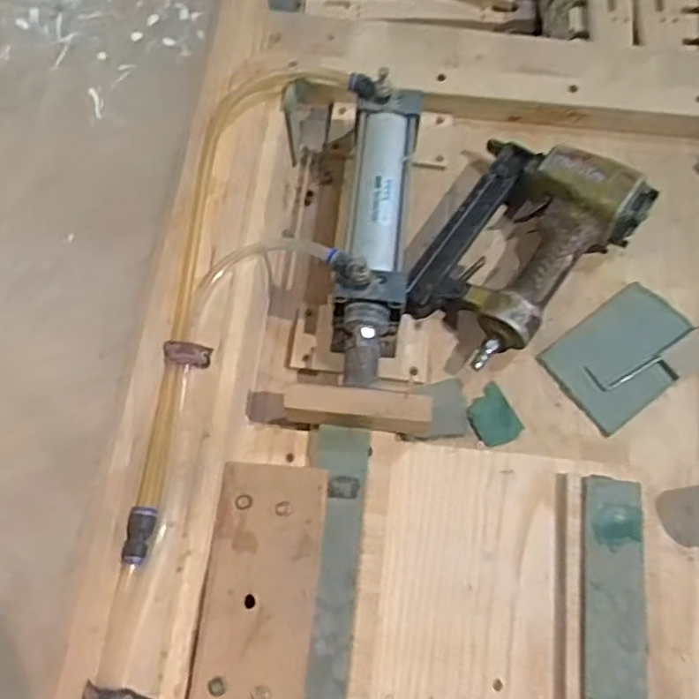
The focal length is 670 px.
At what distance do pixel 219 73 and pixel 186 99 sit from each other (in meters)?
0.069

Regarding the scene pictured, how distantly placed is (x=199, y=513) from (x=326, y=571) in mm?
113

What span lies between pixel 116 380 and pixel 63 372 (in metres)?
0.035

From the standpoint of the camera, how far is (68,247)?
1.551ft

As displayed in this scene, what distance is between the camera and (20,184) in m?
0.492

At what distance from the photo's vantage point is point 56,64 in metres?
0.529

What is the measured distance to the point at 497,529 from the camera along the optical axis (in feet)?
1.788

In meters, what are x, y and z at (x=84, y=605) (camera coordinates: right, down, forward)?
(-0.166, 0.160, 0.418)

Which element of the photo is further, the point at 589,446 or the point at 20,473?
the point at 589,446

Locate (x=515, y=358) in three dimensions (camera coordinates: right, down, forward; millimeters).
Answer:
(151, 8, 605)

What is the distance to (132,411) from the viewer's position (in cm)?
46.3

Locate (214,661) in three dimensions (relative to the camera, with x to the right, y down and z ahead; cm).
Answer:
(-9.4, 21.6, 46.0)

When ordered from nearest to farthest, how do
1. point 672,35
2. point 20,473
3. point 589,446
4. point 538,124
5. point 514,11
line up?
1. point 20,473
2. point 589,446
3. point 538,124
4. point 672,35
5. point 514,11

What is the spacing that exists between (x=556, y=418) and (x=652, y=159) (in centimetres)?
30.5

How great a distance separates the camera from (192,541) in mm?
474

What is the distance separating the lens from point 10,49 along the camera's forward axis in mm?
537

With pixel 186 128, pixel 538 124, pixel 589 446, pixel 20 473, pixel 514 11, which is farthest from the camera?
pixel 514 11

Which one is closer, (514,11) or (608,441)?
(608,441)

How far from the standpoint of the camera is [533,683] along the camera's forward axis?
502mm

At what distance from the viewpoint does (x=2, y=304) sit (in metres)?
0.458

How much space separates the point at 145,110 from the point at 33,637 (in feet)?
1.233

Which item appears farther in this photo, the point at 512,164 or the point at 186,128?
the point at 512,164

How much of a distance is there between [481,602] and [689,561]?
0.178 m
